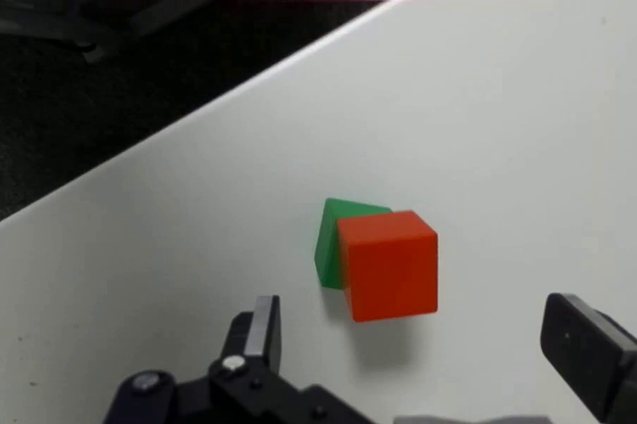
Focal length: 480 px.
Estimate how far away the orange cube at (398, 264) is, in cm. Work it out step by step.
Actual size ≈ 5.5 cm
Edge pixels: (341, 271), (437, 260)
Size in pixels = √((437 - 341)² + (271 - 260)²) = 97 px
Distance from the camera = focal length × actual size / size in pixels = 480 × 5.5 / 97 = 27.2 cm
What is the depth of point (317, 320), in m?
0.384
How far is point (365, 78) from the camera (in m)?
0.323
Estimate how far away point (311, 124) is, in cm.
33.0
